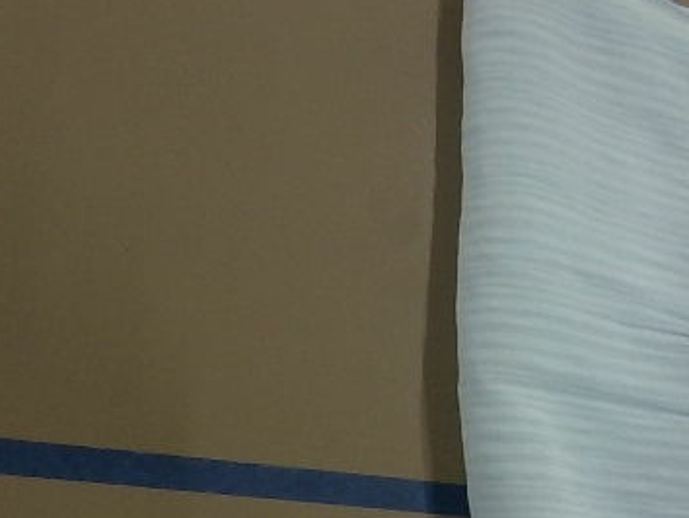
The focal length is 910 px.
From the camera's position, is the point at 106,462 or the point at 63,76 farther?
the point at 63,76

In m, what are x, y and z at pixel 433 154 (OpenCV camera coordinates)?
(0.030, -0.035, 0.309)

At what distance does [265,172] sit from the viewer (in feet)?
0.947

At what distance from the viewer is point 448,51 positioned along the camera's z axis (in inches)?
12.70

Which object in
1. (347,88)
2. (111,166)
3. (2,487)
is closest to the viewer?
(2,487)

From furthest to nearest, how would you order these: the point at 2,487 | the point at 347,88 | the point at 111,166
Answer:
the point at 347,88 → the point at 111,166 → the point at 2,487

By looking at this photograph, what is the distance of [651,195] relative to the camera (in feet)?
1.057

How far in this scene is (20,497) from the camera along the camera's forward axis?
24.0cm

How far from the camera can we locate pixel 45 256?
26.1 centimetres

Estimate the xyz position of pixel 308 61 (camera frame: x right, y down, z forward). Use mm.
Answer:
(-12, -65, 305)

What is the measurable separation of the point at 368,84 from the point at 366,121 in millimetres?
14

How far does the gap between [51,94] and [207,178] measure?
52mm

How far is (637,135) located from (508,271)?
3.14 inches

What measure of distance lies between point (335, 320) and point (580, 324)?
8.0 cm

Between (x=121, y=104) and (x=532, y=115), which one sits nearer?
(x=121, y=104)

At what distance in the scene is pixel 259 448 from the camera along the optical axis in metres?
0.261

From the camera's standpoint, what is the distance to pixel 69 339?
25.6 cm

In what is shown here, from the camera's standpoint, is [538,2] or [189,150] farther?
[538,2]

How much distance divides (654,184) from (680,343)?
58mm

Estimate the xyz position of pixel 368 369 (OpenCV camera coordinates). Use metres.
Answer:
(0.008, 0.034, 0.279)

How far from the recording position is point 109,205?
0.271 metres

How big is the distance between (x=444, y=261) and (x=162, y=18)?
0.119m

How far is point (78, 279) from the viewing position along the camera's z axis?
0.859 ft
